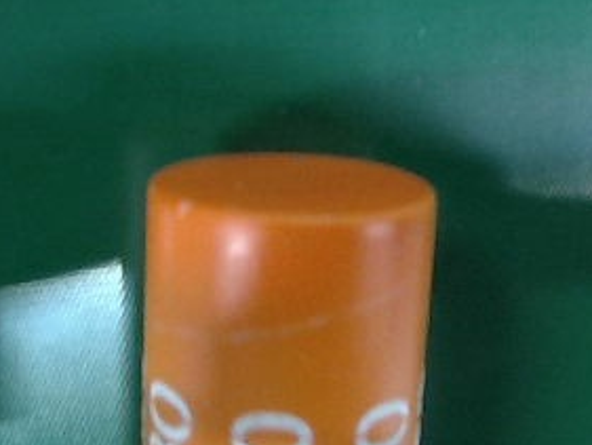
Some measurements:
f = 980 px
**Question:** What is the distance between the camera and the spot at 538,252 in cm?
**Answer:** 18.6 cm.

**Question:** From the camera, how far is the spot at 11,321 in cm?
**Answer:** 17.2 cm.

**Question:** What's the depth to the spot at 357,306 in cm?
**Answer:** 13.8 cm.

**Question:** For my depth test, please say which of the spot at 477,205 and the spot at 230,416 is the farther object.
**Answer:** The spot at 477,205.

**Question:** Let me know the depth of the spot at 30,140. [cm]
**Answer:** 16.3 cm.

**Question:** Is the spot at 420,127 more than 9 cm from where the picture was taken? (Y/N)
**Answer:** Y.

